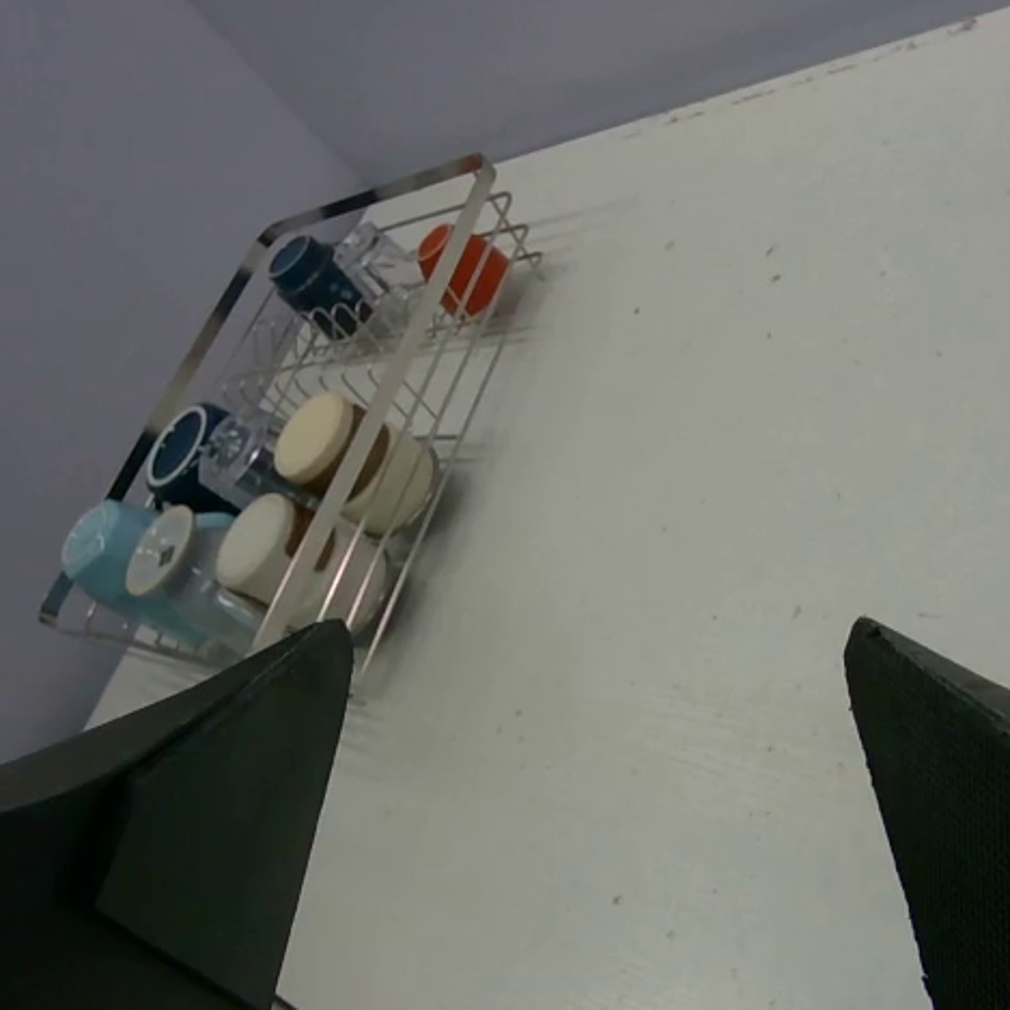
<question>From end to end, how long is the dark blue mug @ (313, 287), in inches? A rough figure will do.</question>
<answer>3 inches</answer>
